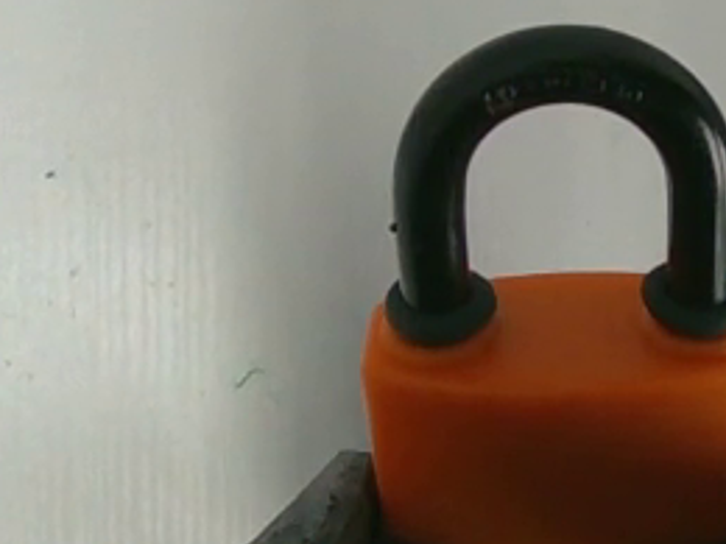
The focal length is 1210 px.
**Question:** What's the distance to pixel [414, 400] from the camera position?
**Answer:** around 0.118m

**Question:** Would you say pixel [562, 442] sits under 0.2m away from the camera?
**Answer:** yes

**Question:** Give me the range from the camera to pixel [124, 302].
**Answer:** around 0.335m

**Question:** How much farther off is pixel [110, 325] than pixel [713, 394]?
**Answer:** around 0.219m

